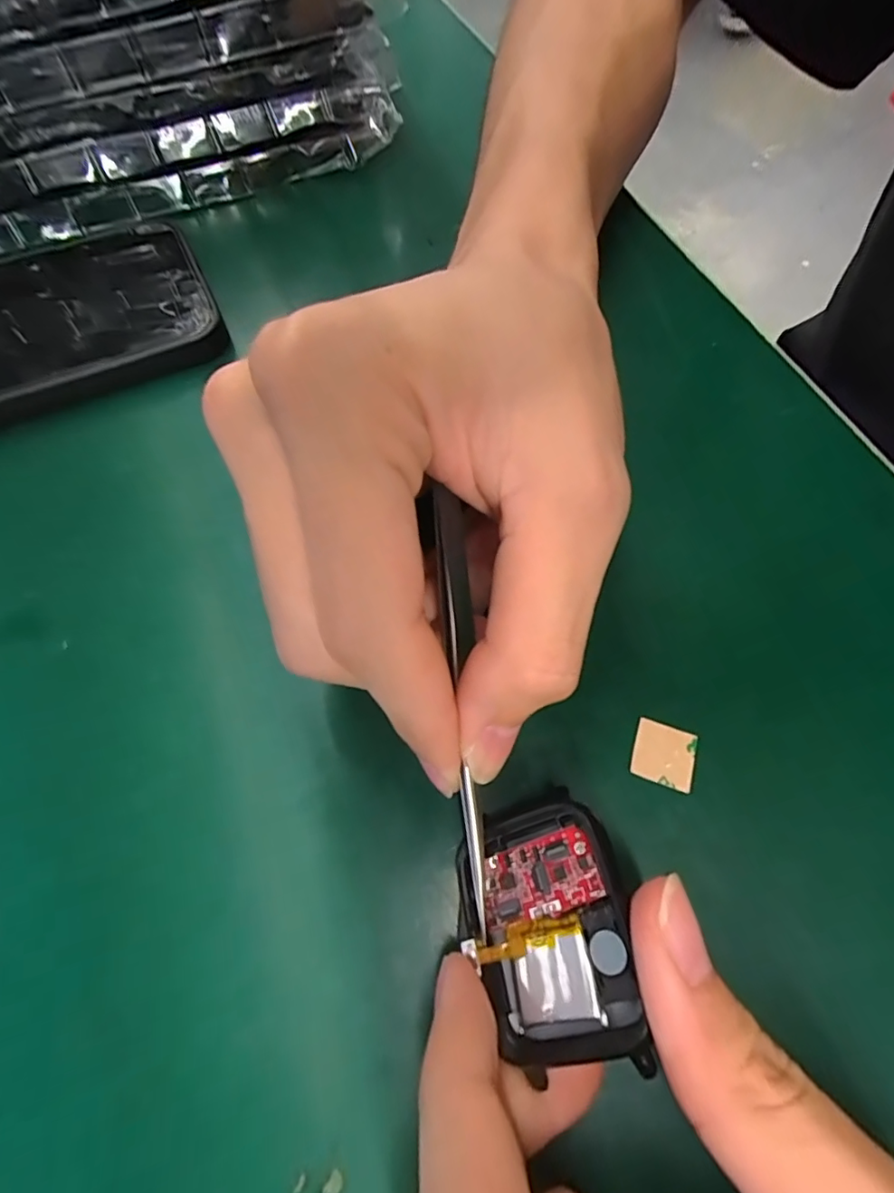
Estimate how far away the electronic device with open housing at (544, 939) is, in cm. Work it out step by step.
Opposite edges: (521, 803), (569, 1066)
Real span ~ 5.7 cm
Span in pixels = sqrt((569 - 521)**2 + (1066 - 803)**2) = 267 px
Focal length ~ 520 px
Distance from the camera = focal length * real span / span in pixels = 520 * 5.7 / 267 = 11.1 cm
